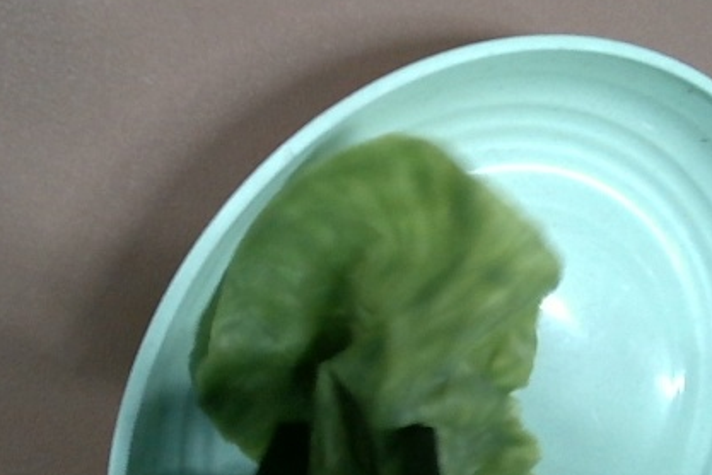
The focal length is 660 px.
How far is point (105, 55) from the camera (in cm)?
13.6
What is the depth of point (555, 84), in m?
0.15
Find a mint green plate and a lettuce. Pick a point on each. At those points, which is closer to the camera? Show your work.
Mint green plate: pixel (699, 328), depth: about 19.1 cm
Lettuce: pixel (393, 281), depth: about 14.5 cm
Comparison: 14.5 < 19.1
Closer to the camera: lettuce
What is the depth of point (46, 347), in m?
0.14
